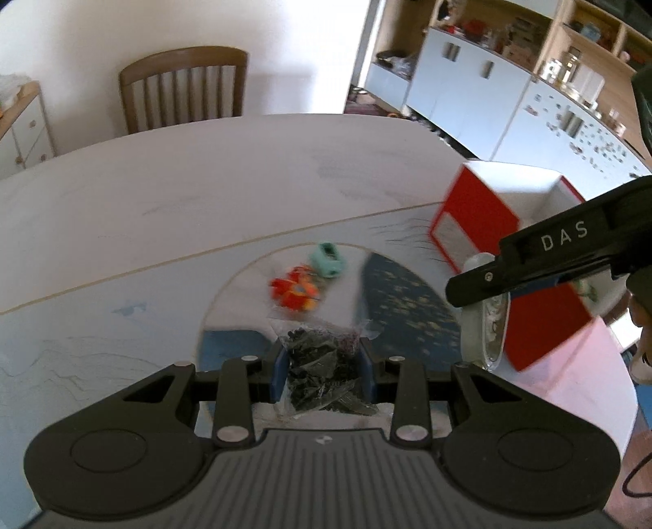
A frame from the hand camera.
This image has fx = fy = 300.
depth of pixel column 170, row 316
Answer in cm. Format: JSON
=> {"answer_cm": 22.2}
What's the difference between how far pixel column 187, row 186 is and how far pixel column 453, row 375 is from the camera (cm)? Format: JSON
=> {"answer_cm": 23.3}
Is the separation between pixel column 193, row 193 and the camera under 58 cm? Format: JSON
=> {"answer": true}
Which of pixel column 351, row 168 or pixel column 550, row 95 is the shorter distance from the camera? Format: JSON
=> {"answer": "pixel column 351, row 168"}
